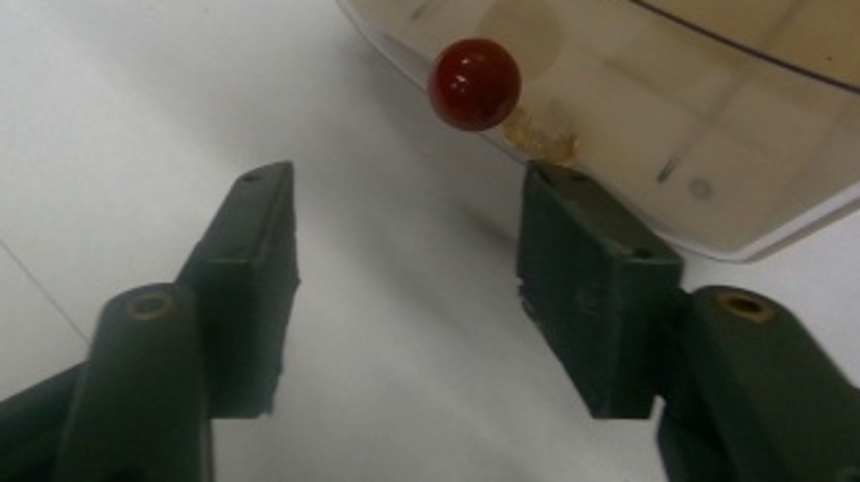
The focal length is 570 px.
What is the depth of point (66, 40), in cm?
19.0
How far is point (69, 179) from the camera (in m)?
0.166
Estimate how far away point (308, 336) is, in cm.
14.2
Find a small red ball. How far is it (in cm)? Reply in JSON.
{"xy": [473, 77], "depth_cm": 10.4}
